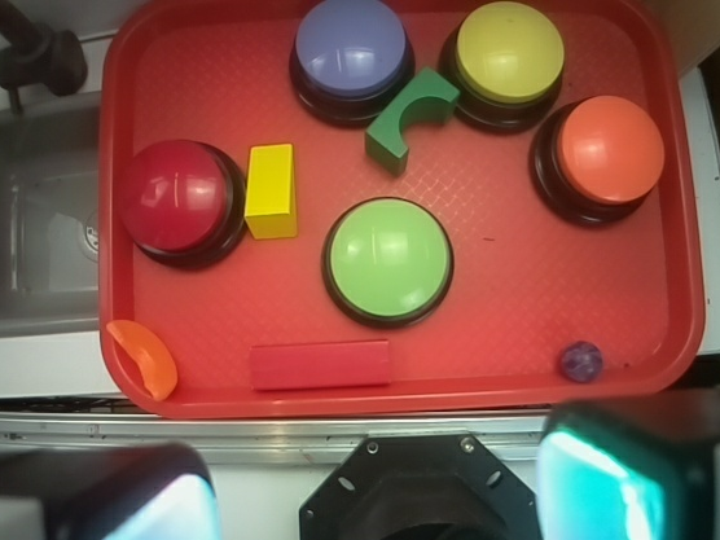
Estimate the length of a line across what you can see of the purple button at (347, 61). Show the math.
True size ~ 8.1 cm
Opposite edges: (290, 61), (413, 61)
Size in pixels = 413 - 290 = 123 px
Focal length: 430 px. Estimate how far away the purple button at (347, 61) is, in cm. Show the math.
Depth = focal length * true size / size in pixels = 430 * 8.1 / 123 = 28.3 cm
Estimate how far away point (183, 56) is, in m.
0.302
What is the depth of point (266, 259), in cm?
29.8
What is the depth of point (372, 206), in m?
0.266
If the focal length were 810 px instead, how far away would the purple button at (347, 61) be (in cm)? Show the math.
Depth = focal length * true size / size in pixels = 810 * 8.1 / 123 = 53.3 cm
